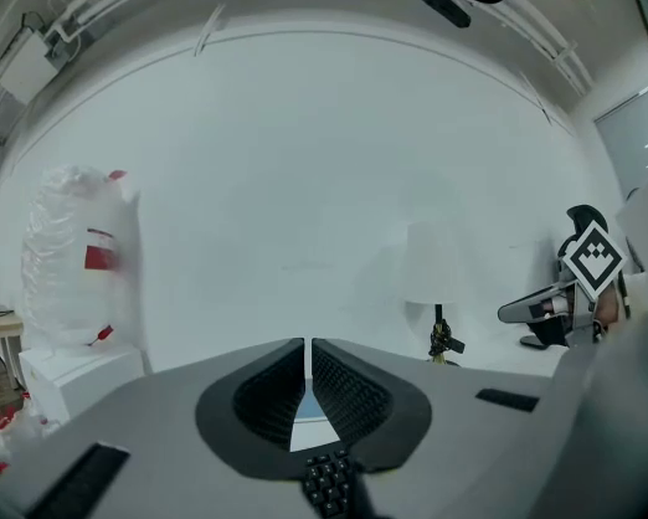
Going by depth from the camera, is the spot at (334,334) the nearer one relative to the spot at (387,87)?
Yes
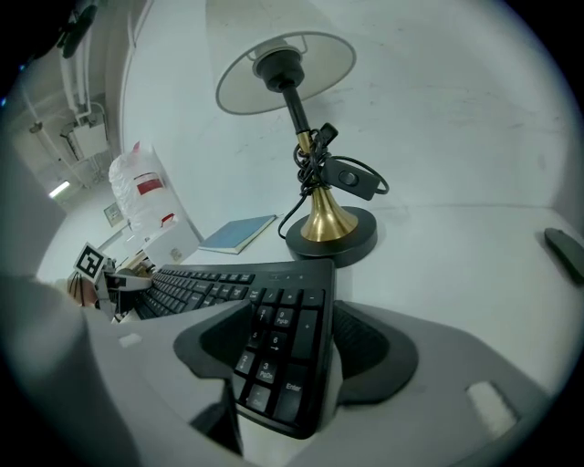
Going by depth from the camera, is the spot at (361,191) the nearer one relative to the spot at (205,176)?
Yes
